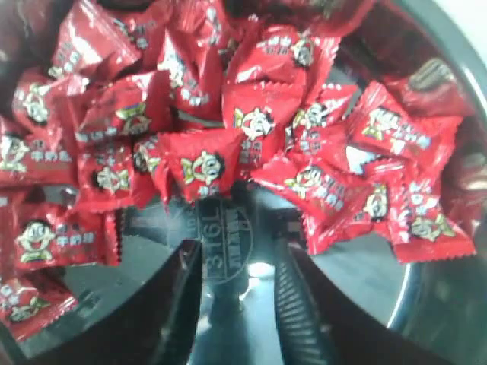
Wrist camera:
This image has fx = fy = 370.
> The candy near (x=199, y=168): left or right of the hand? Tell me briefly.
The lateral correction needed for the candy near (x=199, y=168) is to the left.
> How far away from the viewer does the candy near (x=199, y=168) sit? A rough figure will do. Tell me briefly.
The estimated depth of the candy near (x=199, y=168) from the camera is 5 inches.
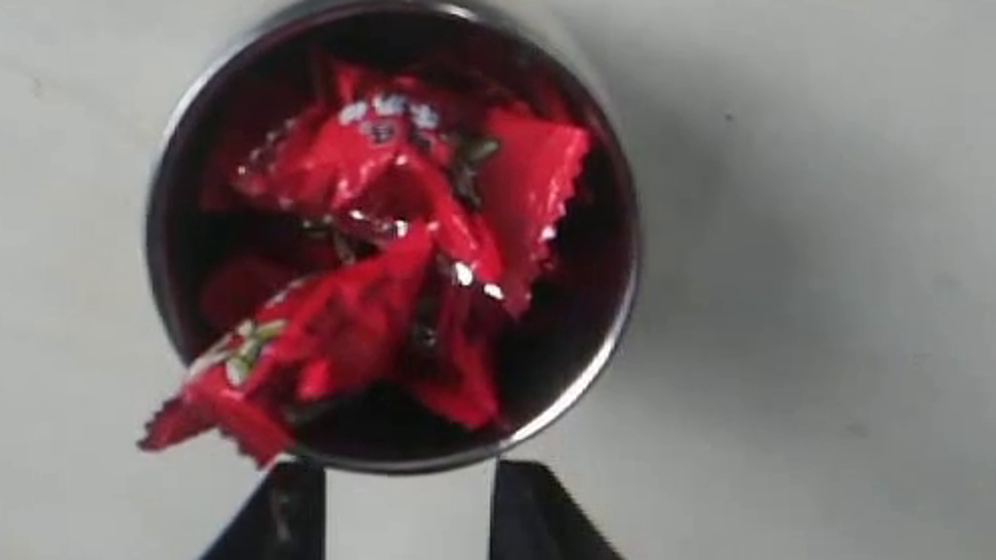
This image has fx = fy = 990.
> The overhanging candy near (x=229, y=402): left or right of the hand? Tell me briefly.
The lateral correction needed for the overhanging candy near (x=229, y=402) is to the left.
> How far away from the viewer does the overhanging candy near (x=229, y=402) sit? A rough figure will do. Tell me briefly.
The estimated depth of the overhanging candy near (x=229, y=402) from the camera is 5 inches.
